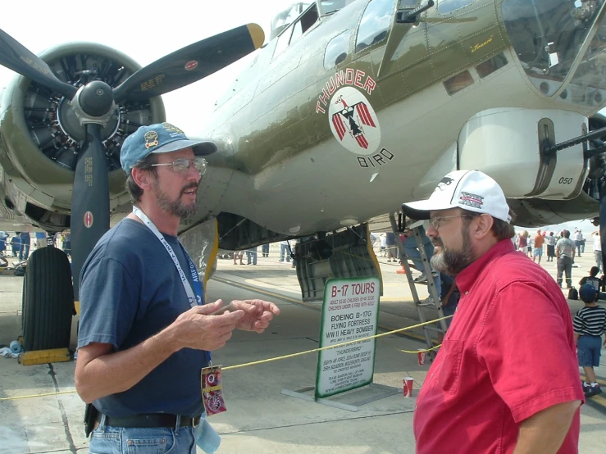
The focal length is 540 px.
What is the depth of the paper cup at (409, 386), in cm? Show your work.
Endpoints: (408, 376), (407, 397)
Real size ≈ 20.4 cm
Apparent size = sqrt((408 - 407)^2 + (397 - 376)^2) = 21 px
Depth = focal length * real size / apparent size = 540 * 20.4 / 21 = 524.6 cm
